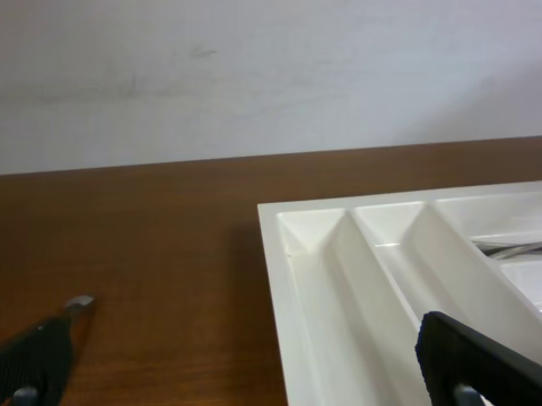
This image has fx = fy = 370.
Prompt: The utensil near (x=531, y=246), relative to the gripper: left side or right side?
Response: right

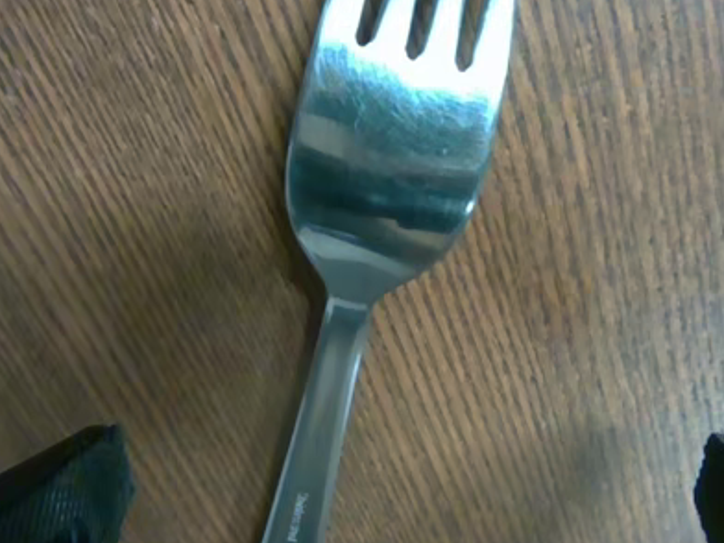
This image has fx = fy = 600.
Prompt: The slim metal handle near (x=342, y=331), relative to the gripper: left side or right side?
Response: left

